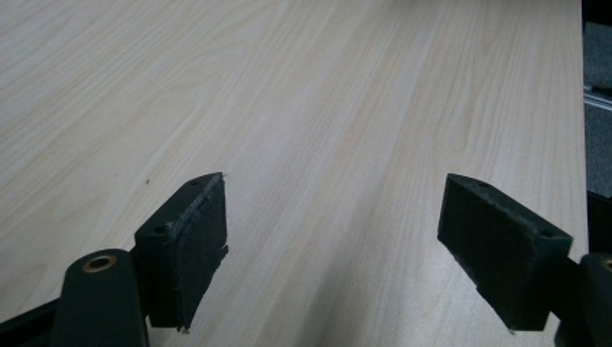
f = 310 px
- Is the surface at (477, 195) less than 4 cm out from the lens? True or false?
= false
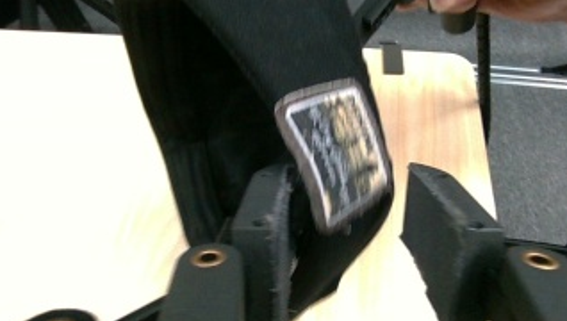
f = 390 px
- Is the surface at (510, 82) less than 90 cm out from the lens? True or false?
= false
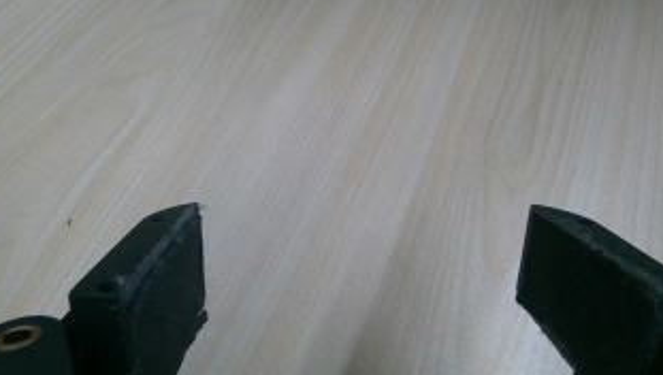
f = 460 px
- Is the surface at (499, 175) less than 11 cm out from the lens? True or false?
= false
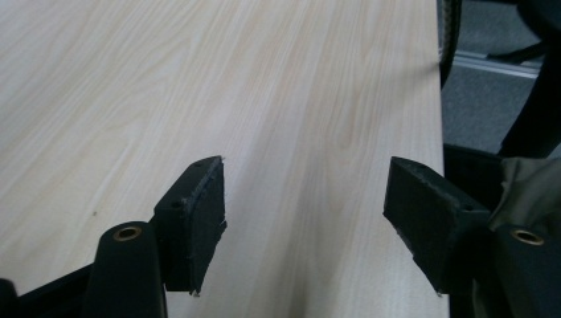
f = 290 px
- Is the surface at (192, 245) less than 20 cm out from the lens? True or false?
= true
